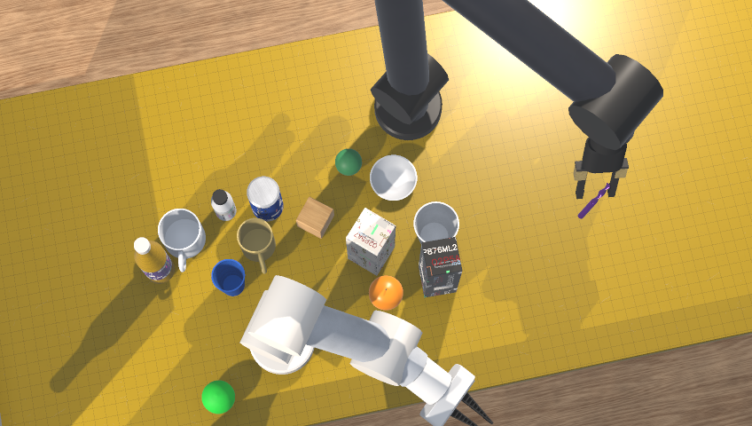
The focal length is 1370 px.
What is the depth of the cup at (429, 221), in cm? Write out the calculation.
Actual size ≈ 9.3 cm
Endpoints: (413, 224), (458, 216)
Size in the image = √((458 - 413)² + (224 - 216)²) = 46 px
Distance = focal length × actual size / size in the image = 1370 × 9.3 / 46 = 277.0 cm
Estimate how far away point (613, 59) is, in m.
2.30
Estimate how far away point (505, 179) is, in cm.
289.4
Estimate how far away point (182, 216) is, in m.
2.85
